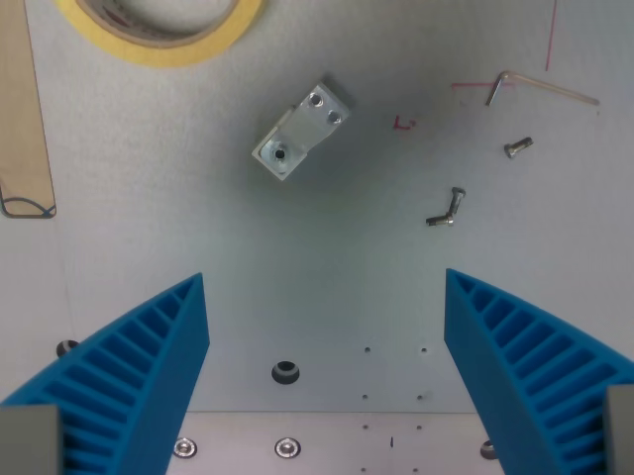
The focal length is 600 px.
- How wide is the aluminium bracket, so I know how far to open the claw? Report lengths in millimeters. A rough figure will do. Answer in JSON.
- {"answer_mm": 18}
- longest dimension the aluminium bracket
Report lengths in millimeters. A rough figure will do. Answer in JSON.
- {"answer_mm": 43}
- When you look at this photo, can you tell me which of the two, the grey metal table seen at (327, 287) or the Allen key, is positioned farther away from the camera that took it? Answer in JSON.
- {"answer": "grey metal table"}
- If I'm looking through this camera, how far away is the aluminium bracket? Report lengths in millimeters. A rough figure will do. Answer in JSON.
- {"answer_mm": 253}
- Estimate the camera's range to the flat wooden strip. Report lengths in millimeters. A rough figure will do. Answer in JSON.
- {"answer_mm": 258}
